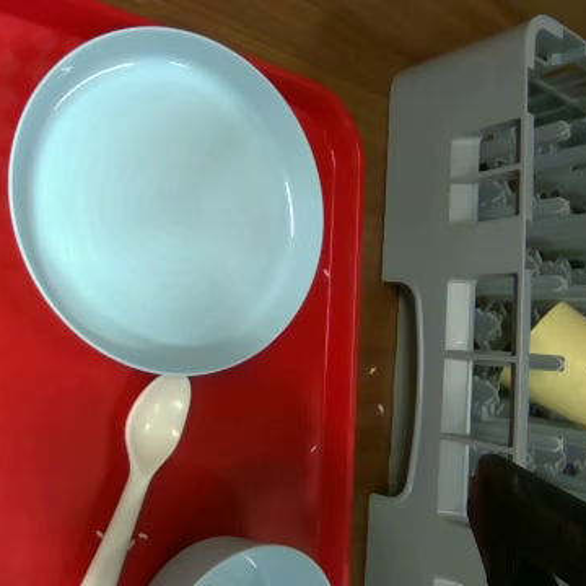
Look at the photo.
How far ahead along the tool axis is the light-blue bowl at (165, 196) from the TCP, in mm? 218mm.
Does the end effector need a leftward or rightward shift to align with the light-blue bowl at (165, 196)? Left.
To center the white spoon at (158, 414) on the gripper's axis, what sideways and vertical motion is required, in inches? Left by 1.2in / down by 4.2in.
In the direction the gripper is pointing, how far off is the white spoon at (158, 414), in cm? 15.2cm.
